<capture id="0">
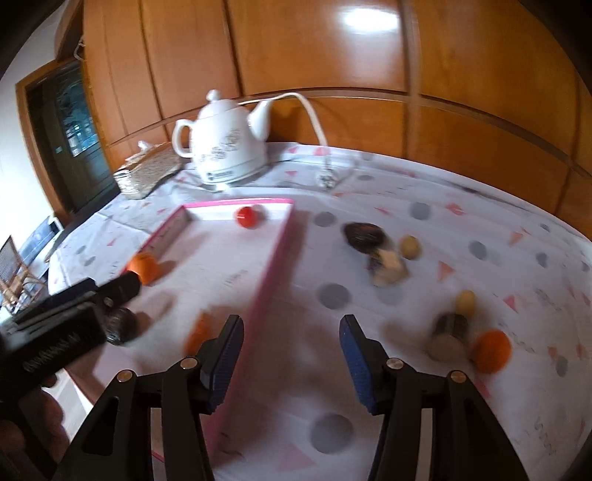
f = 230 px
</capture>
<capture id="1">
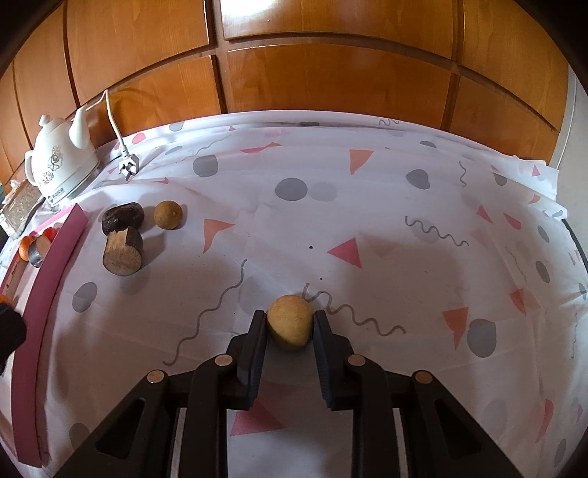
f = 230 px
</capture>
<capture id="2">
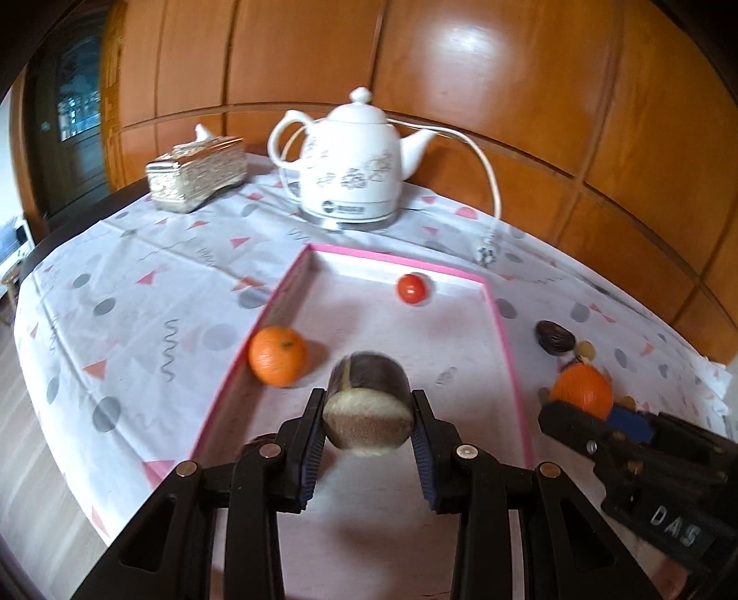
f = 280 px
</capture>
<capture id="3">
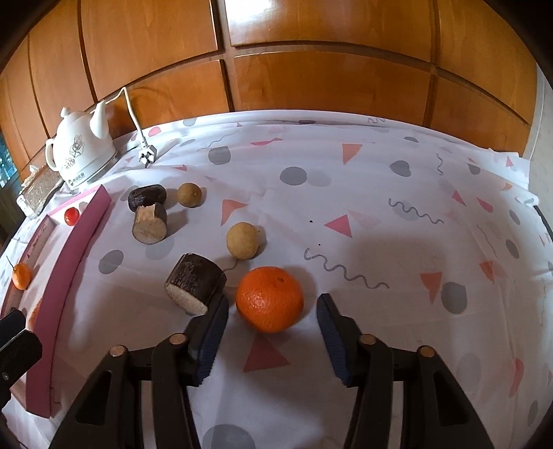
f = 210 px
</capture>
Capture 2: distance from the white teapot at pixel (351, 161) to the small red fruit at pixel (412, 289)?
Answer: 18.3 centimeters.
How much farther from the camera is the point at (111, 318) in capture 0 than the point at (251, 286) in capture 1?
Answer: 3.5 centimeters.
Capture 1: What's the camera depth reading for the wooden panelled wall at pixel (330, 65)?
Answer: 24.3 centimeters.
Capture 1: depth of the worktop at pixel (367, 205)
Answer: 18.9 centimeters.
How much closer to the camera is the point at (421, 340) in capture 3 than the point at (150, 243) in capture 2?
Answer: 19.9 centimeters.
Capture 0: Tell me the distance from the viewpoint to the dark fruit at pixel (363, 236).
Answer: 22.4 centimeters.
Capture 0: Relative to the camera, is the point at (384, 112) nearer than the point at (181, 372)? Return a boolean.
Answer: False
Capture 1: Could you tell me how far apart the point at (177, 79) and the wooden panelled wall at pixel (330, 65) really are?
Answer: 25.2 centimeters.
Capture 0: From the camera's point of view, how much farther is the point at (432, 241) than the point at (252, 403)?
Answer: 10.2 centimeters.
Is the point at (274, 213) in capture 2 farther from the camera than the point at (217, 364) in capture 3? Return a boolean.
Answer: True
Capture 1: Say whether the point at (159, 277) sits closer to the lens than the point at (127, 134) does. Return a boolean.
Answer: True
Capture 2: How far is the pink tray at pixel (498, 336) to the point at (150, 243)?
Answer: 43.8 centimeters.
